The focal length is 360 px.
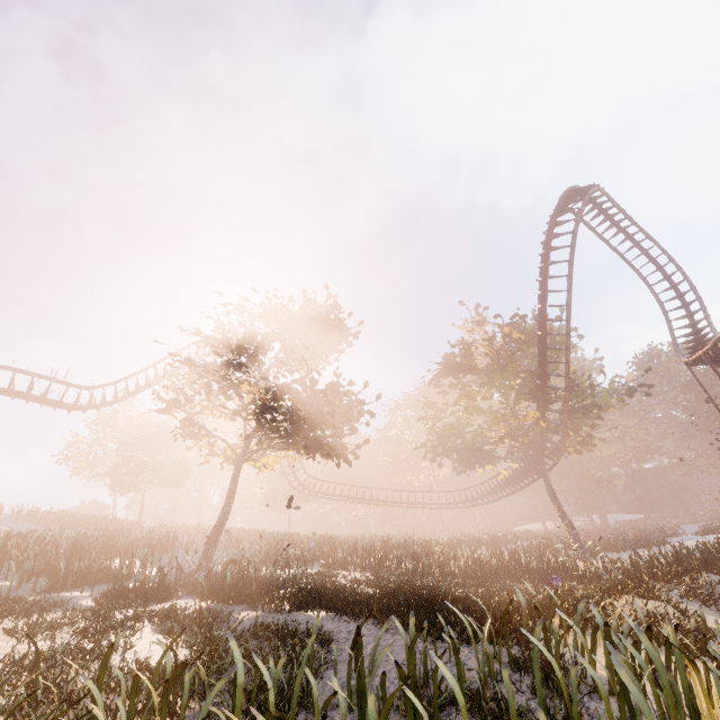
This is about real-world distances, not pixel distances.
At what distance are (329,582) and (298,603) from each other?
19.4 ft

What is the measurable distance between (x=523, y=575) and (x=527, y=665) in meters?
15.5

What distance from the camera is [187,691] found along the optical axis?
3.95 metres

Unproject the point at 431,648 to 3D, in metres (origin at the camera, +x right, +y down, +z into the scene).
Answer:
(1.42, 5.72, 7.14)

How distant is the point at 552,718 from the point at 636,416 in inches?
3319

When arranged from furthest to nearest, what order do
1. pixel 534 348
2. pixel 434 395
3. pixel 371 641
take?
pixel 434 395 → pixel 534 348 → pixel 371 641

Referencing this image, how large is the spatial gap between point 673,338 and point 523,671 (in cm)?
2851

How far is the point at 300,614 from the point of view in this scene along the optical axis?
10539 millimetres

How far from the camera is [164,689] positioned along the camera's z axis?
12.1 feet

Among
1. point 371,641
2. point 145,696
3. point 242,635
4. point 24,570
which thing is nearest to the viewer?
point 145,696

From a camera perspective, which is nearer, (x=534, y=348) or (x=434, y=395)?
(x=534, y=348)

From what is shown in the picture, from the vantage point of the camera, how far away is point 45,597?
11.7 m

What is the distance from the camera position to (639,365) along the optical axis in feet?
259

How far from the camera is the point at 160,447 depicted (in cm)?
4444

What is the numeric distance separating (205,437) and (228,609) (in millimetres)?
12435

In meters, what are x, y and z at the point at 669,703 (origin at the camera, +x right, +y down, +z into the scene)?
(2.81, 3.12, 3.27)

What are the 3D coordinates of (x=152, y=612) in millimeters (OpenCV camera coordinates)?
(-5815, 7076, 10086)

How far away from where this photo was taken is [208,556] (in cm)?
1622

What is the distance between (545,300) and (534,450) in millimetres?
13223

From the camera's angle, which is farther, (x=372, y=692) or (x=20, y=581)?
(x=20, y=581)

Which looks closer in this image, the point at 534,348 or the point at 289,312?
the point at 289,312

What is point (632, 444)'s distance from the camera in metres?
76.2

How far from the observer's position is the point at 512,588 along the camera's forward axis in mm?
15461
